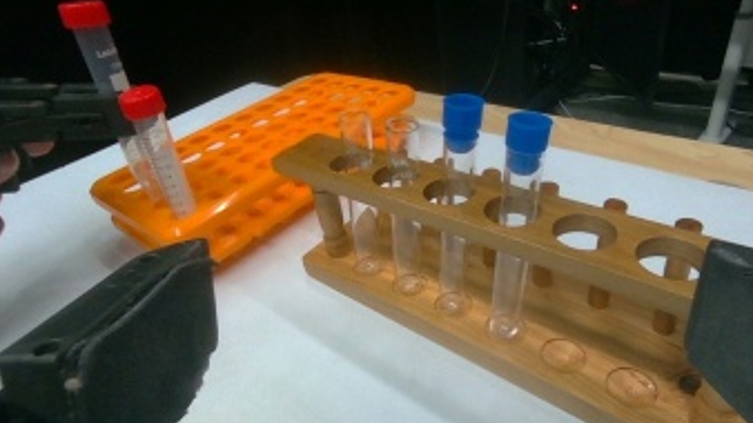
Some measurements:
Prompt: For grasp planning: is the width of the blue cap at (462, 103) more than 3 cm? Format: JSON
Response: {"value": false}

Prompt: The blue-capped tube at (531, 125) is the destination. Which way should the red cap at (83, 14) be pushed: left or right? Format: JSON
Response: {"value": "right"}

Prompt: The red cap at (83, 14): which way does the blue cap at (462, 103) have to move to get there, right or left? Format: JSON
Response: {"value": "left"}

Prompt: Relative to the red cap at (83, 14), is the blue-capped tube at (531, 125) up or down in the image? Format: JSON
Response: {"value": "down"}

